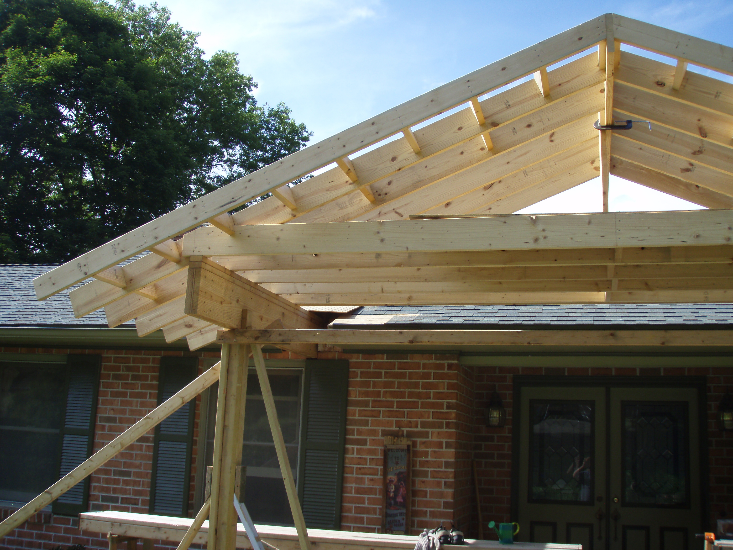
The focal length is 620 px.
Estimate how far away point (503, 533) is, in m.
5.219
